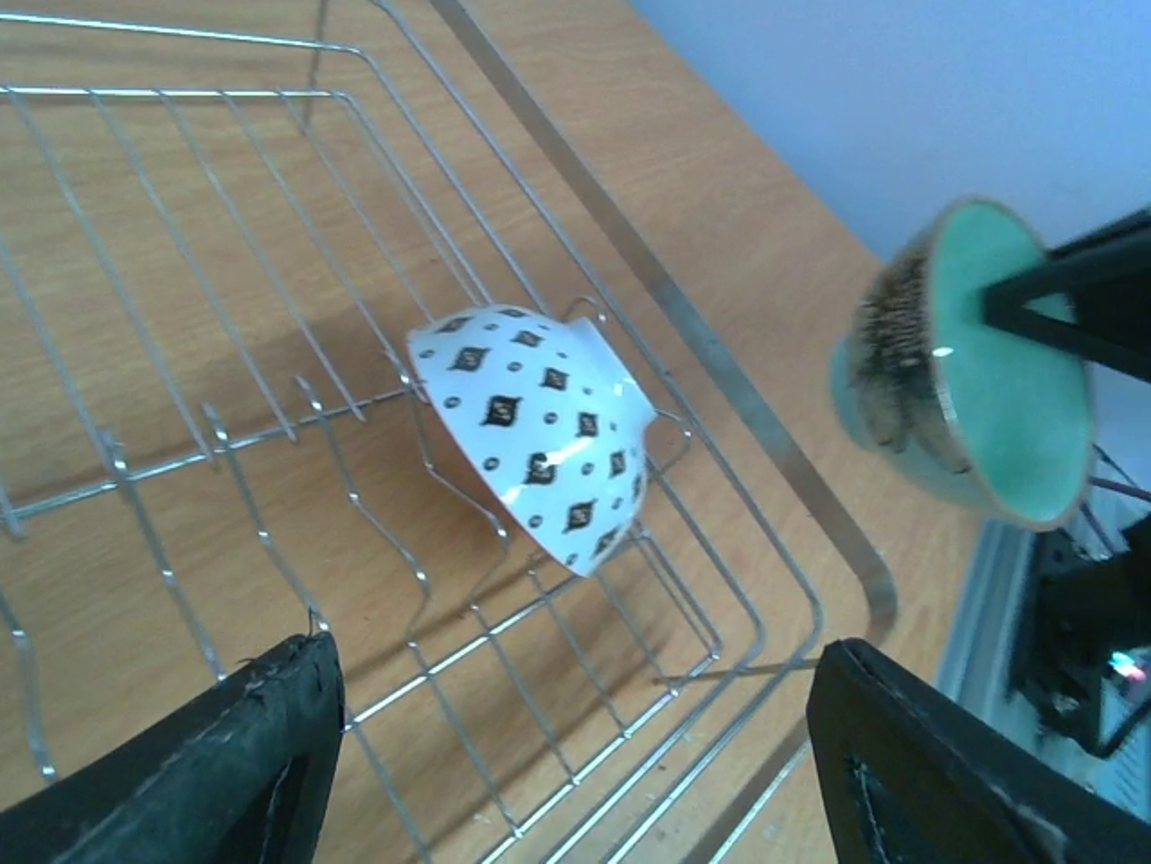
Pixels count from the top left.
> Which is nearer in depth, the bowl located at (533, 395) or the dish rack located at (306, 400)?
the bowl
> What size is the bowl located at (533, 395) along its longest edge, in mm?
96 mm
